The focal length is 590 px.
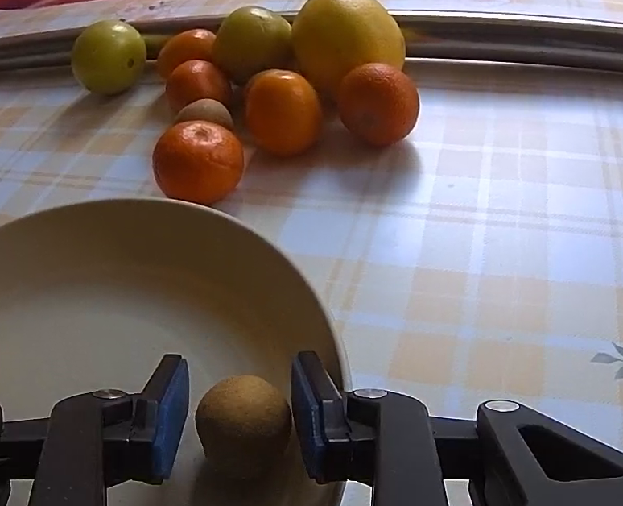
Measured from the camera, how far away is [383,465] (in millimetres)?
78

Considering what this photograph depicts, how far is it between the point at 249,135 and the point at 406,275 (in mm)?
122

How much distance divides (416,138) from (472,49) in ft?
0.253

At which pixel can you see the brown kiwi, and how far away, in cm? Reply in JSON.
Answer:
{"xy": [242, 416], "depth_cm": 13.1}

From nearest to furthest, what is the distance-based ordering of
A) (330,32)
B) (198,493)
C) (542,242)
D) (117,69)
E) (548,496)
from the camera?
(548,496) → (198,493) → (542,242) → (330,32) → (117,69)

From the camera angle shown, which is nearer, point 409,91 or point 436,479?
point 436,479

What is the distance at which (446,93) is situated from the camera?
302 mm

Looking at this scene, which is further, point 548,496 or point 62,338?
point 62,338

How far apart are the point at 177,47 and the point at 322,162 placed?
0.122m

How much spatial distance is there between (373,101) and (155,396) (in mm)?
185

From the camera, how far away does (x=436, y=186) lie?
25.1 centimetres

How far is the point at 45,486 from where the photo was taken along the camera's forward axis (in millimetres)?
67

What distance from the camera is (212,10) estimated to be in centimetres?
44.3

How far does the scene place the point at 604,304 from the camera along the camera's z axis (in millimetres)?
193

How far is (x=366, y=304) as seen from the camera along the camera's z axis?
21.1 centimetres

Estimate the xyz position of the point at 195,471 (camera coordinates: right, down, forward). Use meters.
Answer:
(-0.032, 0.064, 0.165)

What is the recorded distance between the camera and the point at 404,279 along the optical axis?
0.217m

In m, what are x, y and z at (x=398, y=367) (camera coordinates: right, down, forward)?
(0.028, 0.037, 0.190)

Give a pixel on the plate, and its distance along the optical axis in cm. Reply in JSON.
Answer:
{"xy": [138, 243], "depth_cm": 22.4}
